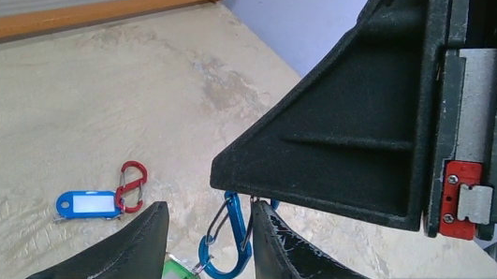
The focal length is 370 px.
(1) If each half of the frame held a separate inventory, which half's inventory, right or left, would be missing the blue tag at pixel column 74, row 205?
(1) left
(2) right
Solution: 2
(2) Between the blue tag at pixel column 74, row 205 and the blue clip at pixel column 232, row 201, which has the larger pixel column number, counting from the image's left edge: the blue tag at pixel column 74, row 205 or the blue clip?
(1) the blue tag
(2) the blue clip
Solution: 2
